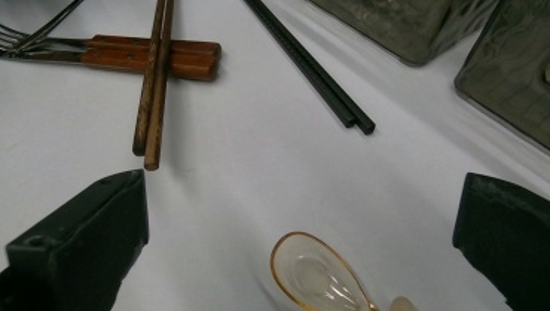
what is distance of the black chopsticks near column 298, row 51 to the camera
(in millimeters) ~220 mm
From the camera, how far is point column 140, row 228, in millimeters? ~80 mm
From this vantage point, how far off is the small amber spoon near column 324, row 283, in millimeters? ~139 mm
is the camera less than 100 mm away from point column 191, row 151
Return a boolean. False
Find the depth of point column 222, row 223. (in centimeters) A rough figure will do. ~16 cm
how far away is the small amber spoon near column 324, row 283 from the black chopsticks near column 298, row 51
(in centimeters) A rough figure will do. ~15 cm
